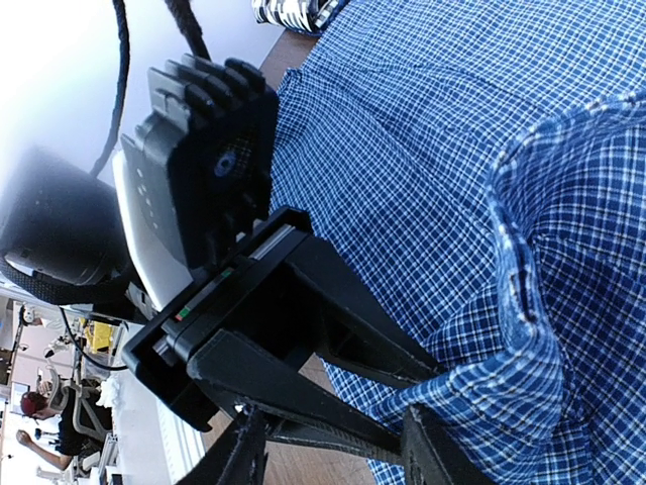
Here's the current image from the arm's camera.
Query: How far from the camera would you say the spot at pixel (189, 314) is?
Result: 113 mm
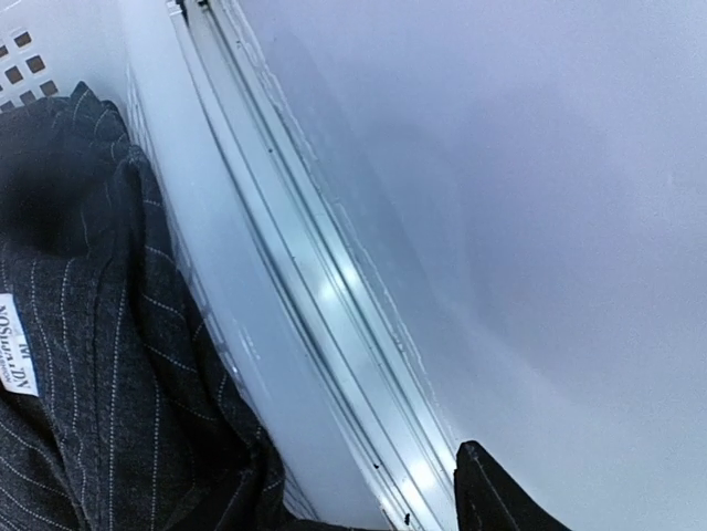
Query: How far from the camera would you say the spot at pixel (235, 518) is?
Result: 61 mm
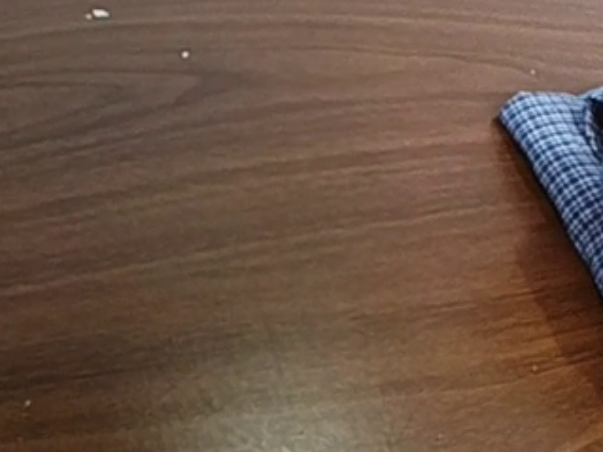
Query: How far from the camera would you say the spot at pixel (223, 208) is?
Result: 266 mm
